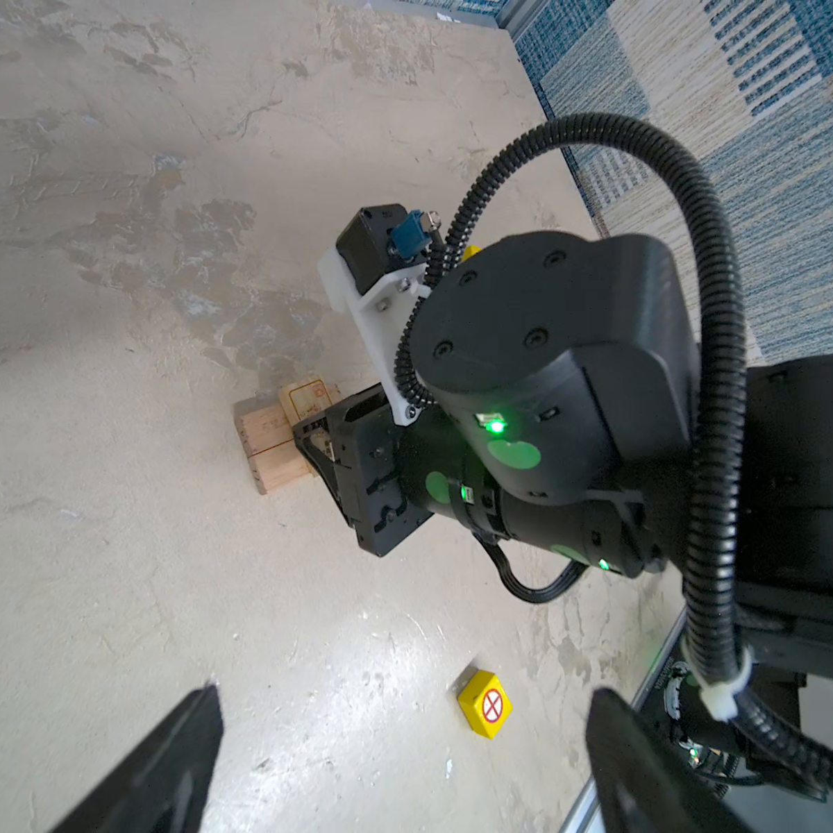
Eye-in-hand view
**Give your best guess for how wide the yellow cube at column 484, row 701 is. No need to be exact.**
4 cm

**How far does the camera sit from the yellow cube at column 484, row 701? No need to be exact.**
34 cm

